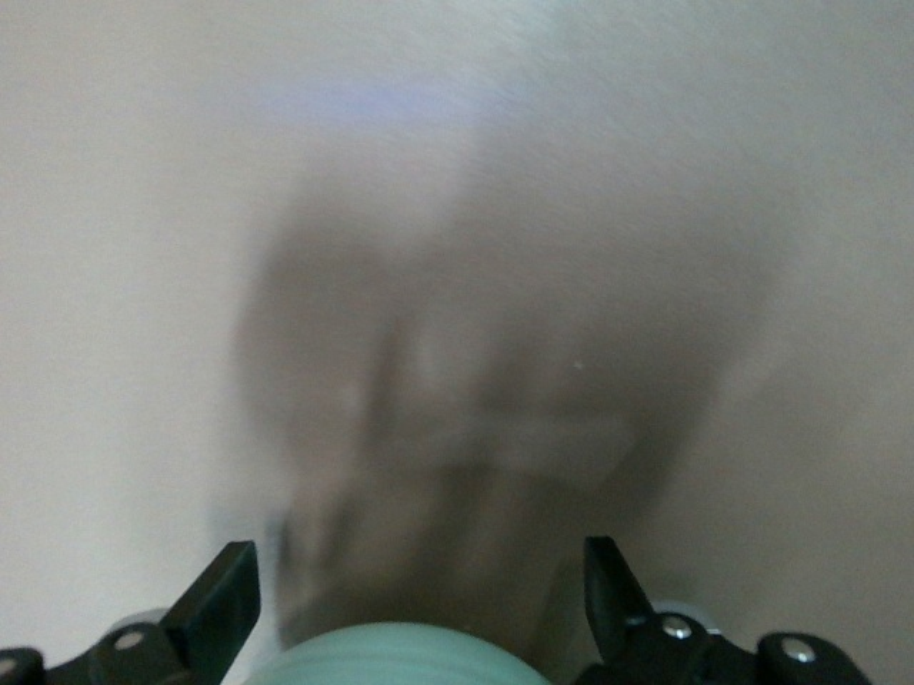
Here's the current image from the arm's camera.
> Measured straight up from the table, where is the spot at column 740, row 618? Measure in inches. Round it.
0
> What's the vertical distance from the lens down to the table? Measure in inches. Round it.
5
